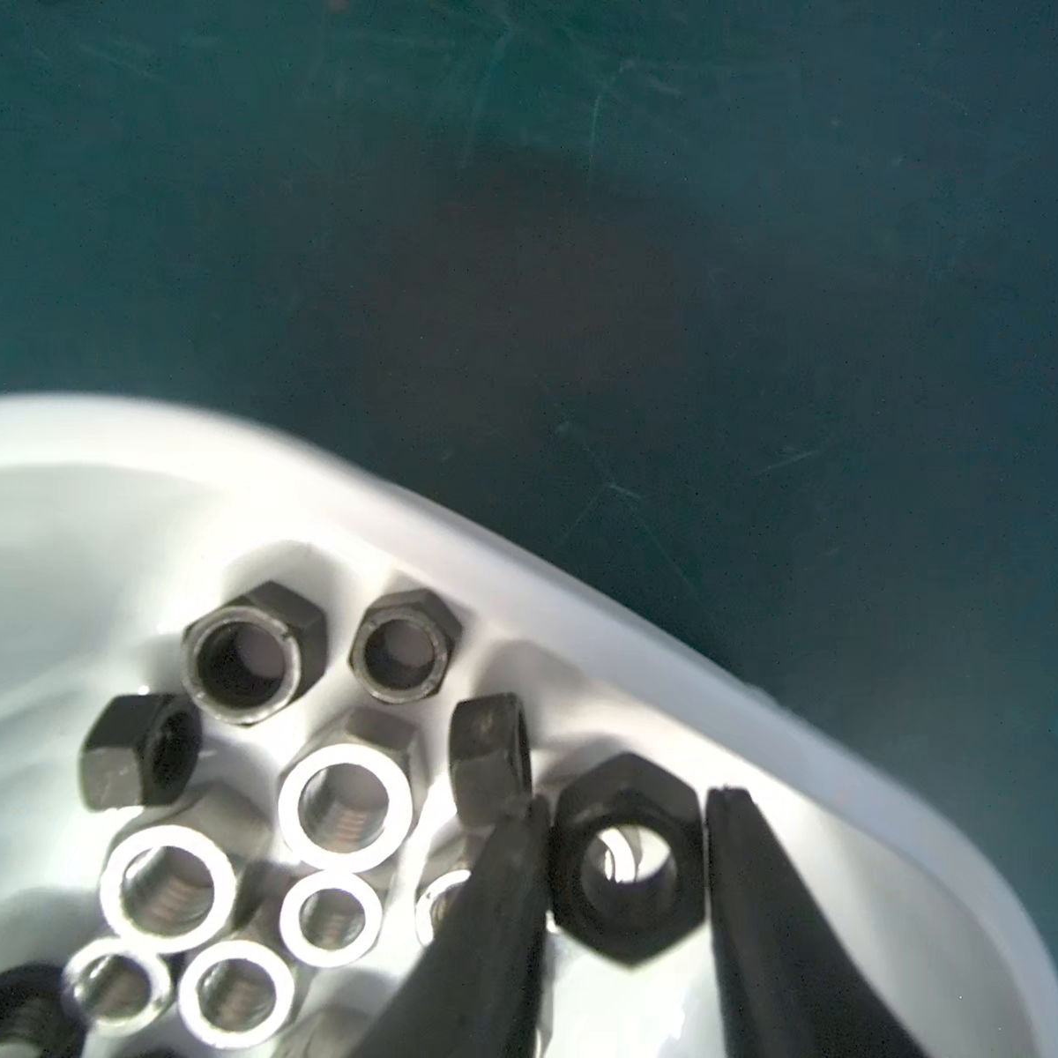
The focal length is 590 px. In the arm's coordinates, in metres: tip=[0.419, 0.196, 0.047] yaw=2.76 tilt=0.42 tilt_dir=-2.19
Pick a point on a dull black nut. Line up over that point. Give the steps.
Dull black nut: at (485, 733)
Spot straight below the gripper: (643, 859)
Offset right in the picture ≈ -0.026 m
Offset up in the picture ≈ 0.013 m
Picture right, in the arm's axes = (cos(yaw), sin(yaw)) = (cos(2.76), sin(2.76)) = (-0.928, 0.372)
Picture up, in the arm's axes = (-sin(yaw), cos(yaw)) = (-0.372, -0.928)
Move = offset right * picture right + offset up * picture up = -0.026 * (-0.928, 0.372) + 0.013 * (-0.372, -0.928) = (0.019, -0.022) m
Goal = tip + move = (0.419, 0.196) + (0.019, -0.022) = (0.438, 0.174) m
Distance to move = sqrt(0.019^2 + (-0.022)^2) = 0.029 m
Lined up to begin with (within 0.02 m)? 0.029 >= 0.02, so no
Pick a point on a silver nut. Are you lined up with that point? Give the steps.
Silver nut: at (344, 799)
Spot straight below the gripper: (643, 859)
Offset right in the picture ≈ -0.056 m
Offset up in the picture ≈ -0.004 m
Picture right, in the arm's axes = (cos(yaw), sin(yaw)) = (cos(2.76), sin(2.76)) = (-0.928, 0.372)
Picture up, in the arm's axes = (-sin(yaw), cos(yaw)) = (-0.372, -0.928)
Move = offset right * picture right + offset up * picture up = -0.056 * (-0.928, 0.372) + (-0.004) * (-0.372, -0.928) = (0.053, -0.017) m
Goal = tip + move = (0.419, 0.196) + (0.053, -0.017) = (0.472, 0.179) m
Distance to move = sqrt(0.053^2 + (-0.017)^2) = 0.056 m
Lined up (within 0.02 m)? 0.056 >= 0.02, so no
